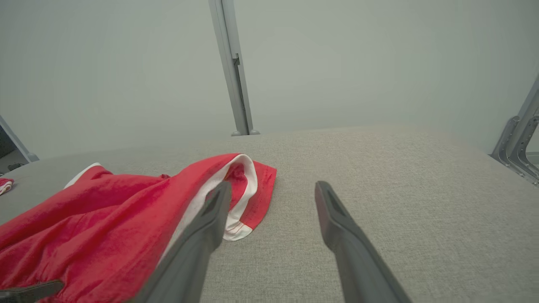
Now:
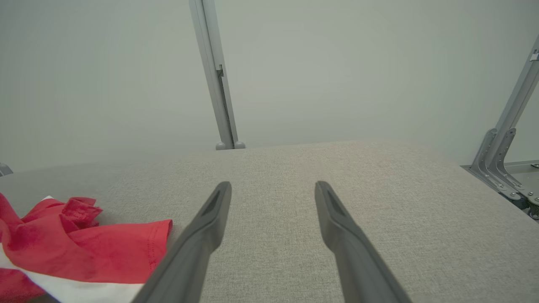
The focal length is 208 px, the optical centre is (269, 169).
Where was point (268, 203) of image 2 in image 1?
[287, 180]
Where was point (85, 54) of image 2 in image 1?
[107, 44]
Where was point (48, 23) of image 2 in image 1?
[71, 14]
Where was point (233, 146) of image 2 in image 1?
[248, 133]
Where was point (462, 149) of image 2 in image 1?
[482, 137]
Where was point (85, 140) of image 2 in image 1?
[107, 129]
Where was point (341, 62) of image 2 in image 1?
[358, 48]
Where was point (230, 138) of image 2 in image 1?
[245, 126]
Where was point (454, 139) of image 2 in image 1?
[474, 127]
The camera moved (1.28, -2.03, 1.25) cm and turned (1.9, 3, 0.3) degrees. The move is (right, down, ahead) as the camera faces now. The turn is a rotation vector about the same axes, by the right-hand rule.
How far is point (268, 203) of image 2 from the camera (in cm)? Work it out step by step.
Match in image 1: (287, 180)
Lens distortion: small
Corrected for the turn = (287, 180) rotated by (-1.9, -3, -0.3) degrees = (276, 187)
Disparity in y = 187 - 203 = -16 px
Pixels from centre = 187 - 169 = 18 px
Depth = (focal length * move down - pixels from centre * move ahead) / disparity = (208 * (-2.03) - 18 * 1.25) / (-16) = (-422.24 - 22.5) / (-16) = -444.74 / (-16) = 27.8 cm
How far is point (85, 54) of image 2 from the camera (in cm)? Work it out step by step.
Match in image 1: (107, 44)
Lens distortion: too large to triangulate
Estimated depth ~ 61.7 cm
